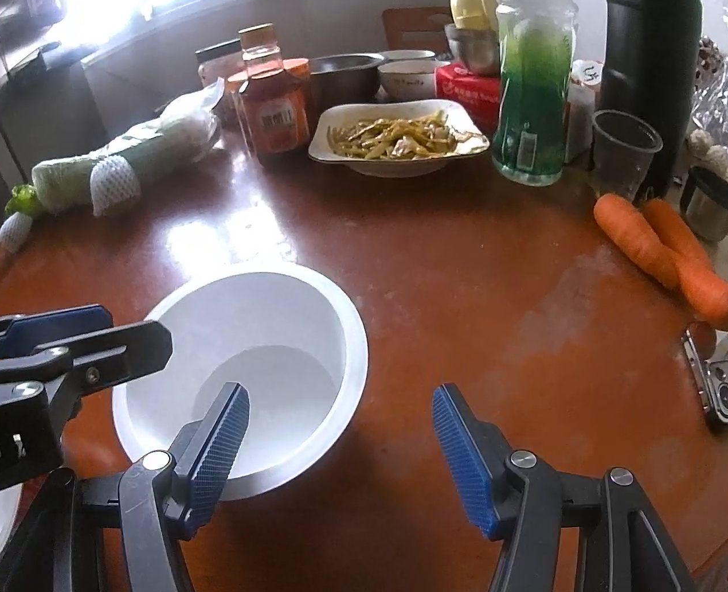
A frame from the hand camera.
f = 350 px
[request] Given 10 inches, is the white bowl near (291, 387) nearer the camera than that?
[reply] yes
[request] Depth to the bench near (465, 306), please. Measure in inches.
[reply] 7.9
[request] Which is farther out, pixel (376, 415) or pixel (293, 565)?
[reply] pixel (376, 415)
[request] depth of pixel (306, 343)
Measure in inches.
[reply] 6.8
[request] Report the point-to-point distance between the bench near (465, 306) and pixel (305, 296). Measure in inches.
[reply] 3.8
